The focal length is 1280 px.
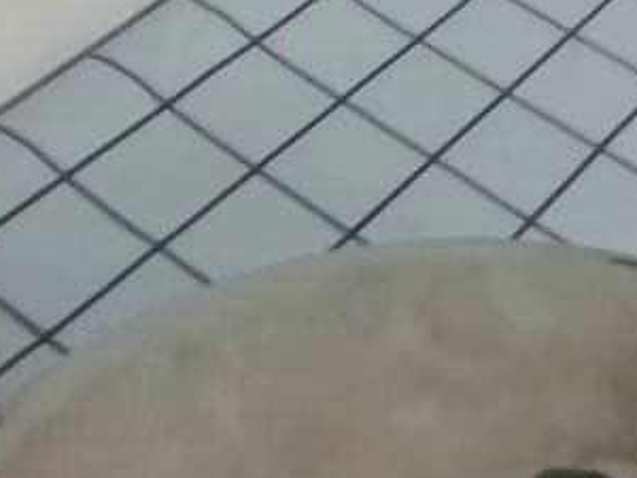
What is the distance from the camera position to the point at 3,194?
0.402 m

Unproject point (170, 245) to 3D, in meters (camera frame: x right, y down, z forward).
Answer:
(-0.046, 0.002, 0.398)

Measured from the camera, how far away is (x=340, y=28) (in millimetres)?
477

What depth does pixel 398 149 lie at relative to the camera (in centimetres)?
43.9

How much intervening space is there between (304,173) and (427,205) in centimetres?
4.2

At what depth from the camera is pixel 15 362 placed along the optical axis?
1.182 ft

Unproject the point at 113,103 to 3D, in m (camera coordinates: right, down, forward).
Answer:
(-0.070, -0.046, 0.436)

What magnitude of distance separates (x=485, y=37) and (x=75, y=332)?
0.203m

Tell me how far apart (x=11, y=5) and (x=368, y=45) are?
0.131m

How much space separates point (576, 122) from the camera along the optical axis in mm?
459

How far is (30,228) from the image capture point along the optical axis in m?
0.395

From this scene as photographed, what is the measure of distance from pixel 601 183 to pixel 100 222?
170 mm

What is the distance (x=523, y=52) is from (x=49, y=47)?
17.4 cm

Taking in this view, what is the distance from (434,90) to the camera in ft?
1.512

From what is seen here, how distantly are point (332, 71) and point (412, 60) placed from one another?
0.032m

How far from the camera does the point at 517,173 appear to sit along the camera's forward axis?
1.438 feet

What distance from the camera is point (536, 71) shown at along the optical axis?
0.475 metres

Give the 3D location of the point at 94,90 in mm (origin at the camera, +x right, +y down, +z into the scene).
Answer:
(-77, -51, 438)
